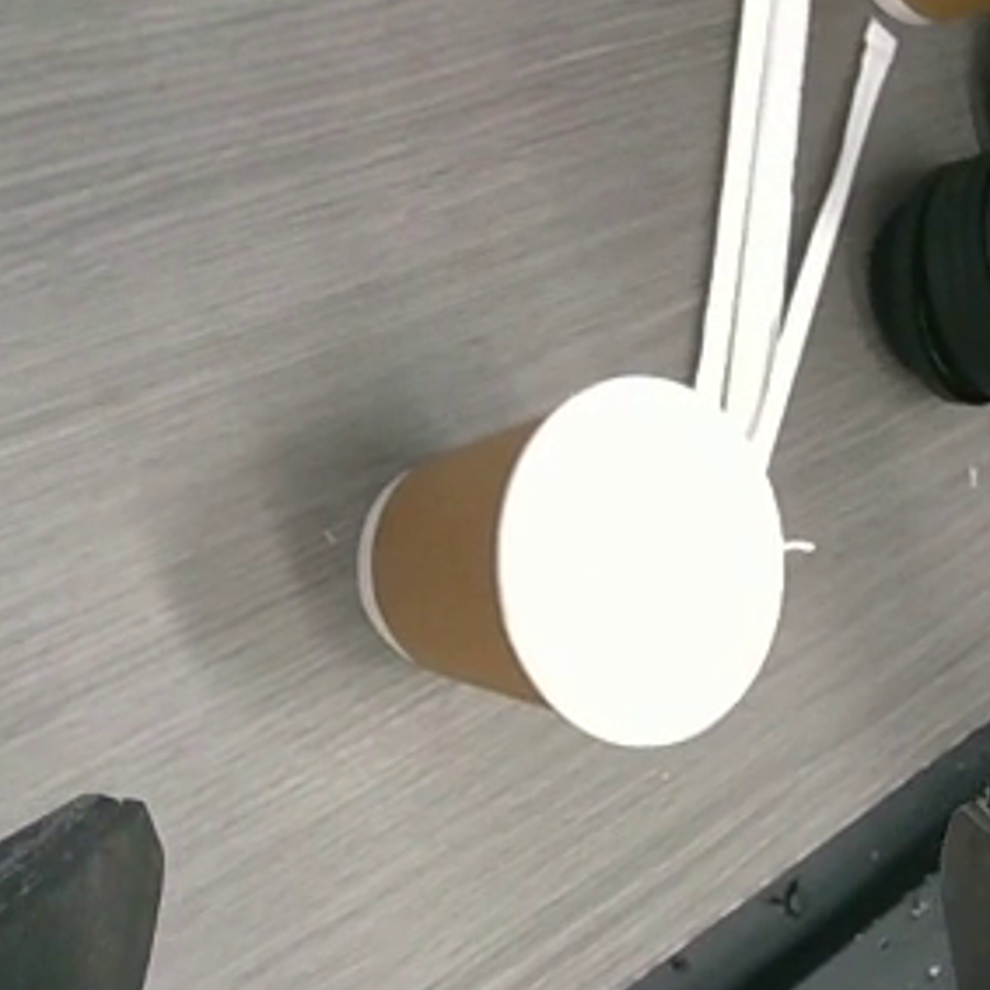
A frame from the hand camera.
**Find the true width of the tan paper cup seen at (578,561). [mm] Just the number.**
102

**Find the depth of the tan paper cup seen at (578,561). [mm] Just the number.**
316

